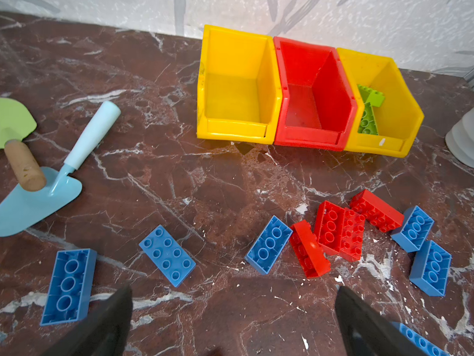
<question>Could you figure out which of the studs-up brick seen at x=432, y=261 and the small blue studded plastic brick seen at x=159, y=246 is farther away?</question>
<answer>The studs-up brick.</answer>
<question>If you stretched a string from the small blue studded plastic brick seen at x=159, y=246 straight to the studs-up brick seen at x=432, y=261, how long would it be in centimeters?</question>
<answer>37.0 centimeters.</answer>
